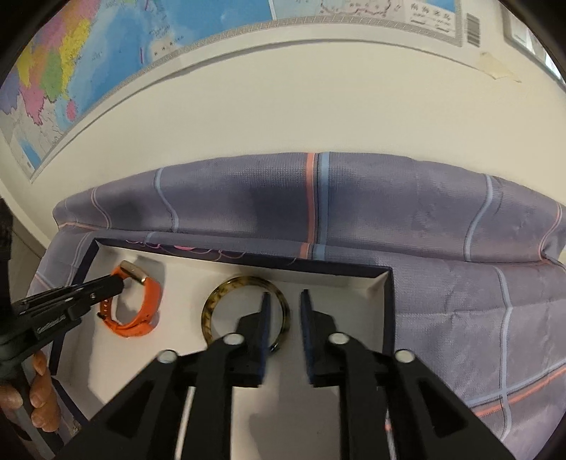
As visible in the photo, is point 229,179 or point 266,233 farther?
point 266,233

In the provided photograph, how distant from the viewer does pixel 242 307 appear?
146mm

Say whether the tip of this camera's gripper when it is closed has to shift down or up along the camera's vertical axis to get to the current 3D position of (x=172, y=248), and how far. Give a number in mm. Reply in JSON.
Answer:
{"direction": "up", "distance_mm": 34}

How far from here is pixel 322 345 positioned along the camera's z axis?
79mm

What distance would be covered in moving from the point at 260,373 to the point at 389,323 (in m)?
0.074

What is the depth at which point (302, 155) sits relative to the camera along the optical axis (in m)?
0.167

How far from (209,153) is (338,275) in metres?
0.163

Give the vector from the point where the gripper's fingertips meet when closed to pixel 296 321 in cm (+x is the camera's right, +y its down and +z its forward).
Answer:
(0.7, 1.3, 0.6)

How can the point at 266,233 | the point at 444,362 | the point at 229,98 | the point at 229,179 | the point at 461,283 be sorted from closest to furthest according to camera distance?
1. the point at 444,362
2. the point at 461,283
3. the point at 229,98
4. the point at 229,179
5. the point at 266,233

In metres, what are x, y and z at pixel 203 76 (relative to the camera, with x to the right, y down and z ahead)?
(-0.064, -0.134, 0.125)

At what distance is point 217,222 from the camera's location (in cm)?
22.0

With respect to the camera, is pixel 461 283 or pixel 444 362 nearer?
pixel 444 362

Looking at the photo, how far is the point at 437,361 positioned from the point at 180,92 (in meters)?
0.281

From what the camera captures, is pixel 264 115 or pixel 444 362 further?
pixel 264 115

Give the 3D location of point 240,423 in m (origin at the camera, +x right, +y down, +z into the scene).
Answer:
(-0.028, 0.113, 0.101)

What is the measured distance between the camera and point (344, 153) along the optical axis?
162 mm

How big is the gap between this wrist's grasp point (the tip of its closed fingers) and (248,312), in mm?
31

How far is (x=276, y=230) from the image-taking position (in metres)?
0.213

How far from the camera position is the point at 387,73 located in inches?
4.05

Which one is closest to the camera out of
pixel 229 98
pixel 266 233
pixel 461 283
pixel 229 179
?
pixel 461 283

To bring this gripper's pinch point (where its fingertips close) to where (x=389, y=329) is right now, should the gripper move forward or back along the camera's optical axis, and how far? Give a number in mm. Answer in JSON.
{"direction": "back", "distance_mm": 30}

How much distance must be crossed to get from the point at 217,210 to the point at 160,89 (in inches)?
5.40

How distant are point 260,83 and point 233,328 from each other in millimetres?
179

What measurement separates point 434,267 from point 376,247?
0.067m

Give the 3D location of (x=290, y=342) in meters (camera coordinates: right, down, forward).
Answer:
(0.004, 0.062, 0.128)

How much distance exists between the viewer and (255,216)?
0.679ft

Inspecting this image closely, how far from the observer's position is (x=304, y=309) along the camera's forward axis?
10.2 centimetres
